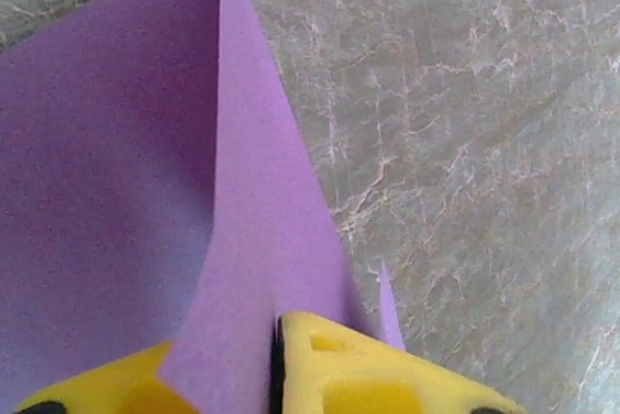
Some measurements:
fingertip-to-paper seen at [18, 232] displacement ... Left by 4.6 cm, up by 0.9 cm, forward by 1.6 cm
